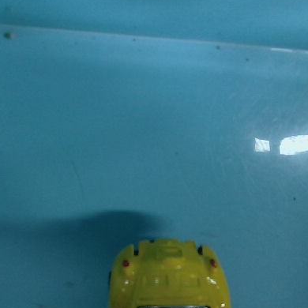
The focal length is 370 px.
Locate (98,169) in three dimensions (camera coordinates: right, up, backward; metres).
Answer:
(-0.025, -0.007, -0.162)

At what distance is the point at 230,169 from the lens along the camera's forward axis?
16.9 centimetres

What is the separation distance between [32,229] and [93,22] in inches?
3.72

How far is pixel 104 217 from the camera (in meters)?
0.167

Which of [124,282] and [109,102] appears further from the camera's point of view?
[109,102]

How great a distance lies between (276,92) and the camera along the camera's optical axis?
0.539ft

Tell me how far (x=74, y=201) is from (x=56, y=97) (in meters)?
0.047

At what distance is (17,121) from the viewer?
154 mm

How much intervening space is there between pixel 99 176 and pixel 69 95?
3.8cm

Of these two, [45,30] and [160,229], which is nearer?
[45,30]

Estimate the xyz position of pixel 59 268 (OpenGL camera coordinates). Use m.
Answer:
(-0.045, -0.054, -0.169)

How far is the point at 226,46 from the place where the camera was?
0.517 ft

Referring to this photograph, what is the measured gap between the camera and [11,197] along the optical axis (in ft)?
0.524

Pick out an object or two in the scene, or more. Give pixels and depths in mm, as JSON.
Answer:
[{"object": "yellow beetle toy car", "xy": [169, 297], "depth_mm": 116}]

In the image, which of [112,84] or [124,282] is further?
[112,84]

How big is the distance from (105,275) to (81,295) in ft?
0.050

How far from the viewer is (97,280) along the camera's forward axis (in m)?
0.173

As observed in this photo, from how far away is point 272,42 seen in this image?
0.523ft
